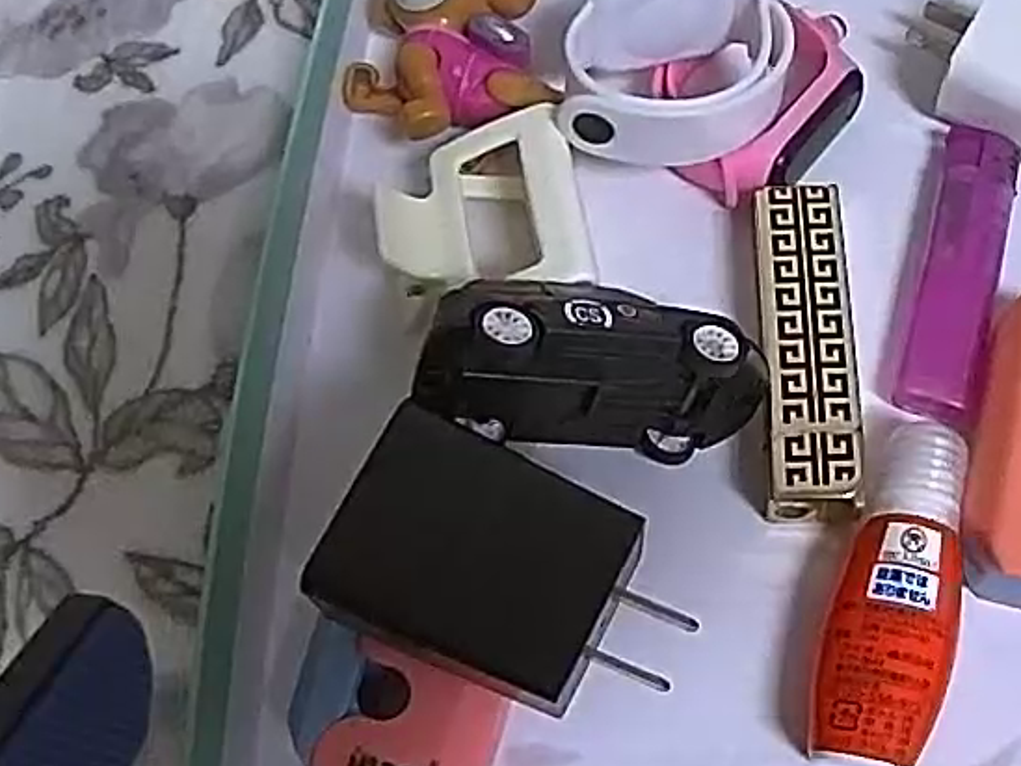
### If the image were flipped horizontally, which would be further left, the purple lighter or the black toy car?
the purple lighter

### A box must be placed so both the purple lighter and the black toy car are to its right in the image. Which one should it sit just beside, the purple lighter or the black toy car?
the black toy car

